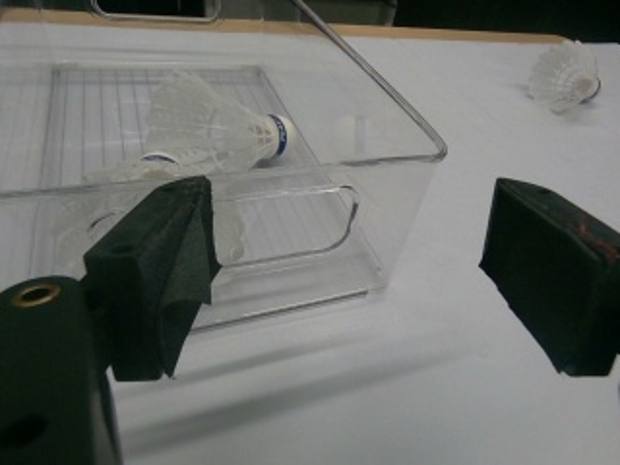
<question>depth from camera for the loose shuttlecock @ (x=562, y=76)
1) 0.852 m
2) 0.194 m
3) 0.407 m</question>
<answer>3)</answer>
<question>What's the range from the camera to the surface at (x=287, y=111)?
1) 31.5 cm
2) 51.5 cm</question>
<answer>1)</answer>
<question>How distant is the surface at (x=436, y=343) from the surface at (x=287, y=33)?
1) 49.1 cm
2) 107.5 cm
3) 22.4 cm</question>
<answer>3)</answer>
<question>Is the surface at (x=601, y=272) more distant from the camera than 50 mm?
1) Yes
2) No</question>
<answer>1)</answer>
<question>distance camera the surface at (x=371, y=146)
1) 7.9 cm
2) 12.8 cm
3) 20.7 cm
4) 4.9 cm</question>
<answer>3)</answer>
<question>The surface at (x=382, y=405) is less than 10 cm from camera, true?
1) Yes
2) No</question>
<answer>2)</answer>
